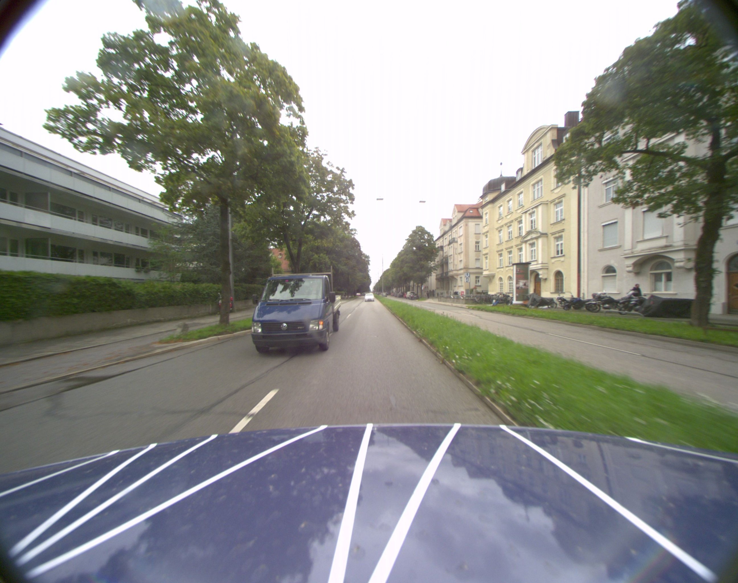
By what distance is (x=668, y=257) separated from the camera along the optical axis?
16.4 meters

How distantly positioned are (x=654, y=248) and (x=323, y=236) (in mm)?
22985

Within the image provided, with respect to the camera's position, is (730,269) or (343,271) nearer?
(730,269)

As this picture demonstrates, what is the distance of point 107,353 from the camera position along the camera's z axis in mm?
7382

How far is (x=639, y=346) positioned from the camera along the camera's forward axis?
8.08m

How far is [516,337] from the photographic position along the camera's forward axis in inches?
373

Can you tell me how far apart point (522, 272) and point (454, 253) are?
35409 mm

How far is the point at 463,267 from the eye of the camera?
179ft

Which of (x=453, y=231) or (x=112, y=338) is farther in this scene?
(x=453, y=231)

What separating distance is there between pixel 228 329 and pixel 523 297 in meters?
23.7

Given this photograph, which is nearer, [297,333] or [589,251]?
[297,333]

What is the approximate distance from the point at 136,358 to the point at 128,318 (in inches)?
241

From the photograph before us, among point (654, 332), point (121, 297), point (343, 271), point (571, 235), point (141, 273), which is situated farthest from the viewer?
point (343, 271)

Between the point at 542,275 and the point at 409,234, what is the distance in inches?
1492

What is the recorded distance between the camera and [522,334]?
10.0m

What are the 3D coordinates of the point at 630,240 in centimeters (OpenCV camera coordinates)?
(1893, -393, 1886)

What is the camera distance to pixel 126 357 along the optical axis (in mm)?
6940

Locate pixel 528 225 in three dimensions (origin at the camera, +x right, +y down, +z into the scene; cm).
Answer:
(1895, -832, 3111)

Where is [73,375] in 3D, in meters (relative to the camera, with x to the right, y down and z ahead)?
(-6.41, 1.74, 5.59)

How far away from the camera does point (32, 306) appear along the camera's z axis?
7901mm

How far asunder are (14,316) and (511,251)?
4223 cm

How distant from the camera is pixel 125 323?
36.1ft

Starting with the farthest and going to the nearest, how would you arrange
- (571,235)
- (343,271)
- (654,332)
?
(343,271)
(571,235)
(654,332)
